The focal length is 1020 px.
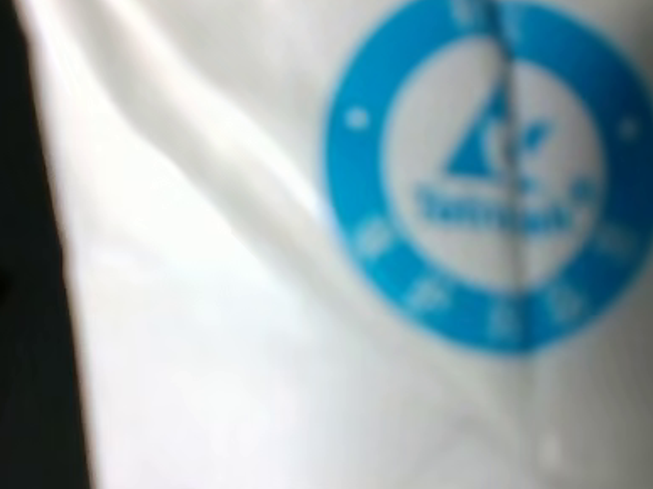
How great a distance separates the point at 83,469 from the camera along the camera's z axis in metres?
0.377

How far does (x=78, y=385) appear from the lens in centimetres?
38.7

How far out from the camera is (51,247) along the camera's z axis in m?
0.400

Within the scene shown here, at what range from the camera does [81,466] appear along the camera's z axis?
0.378 meters

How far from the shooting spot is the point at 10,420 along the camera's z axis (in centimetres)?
38.4

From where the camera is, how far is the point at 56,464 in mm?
378

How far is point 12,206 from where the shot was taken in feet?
1.331

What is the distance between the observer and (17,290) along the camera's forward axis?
0.396 meters

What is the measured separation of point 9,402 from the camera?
38.6 cm
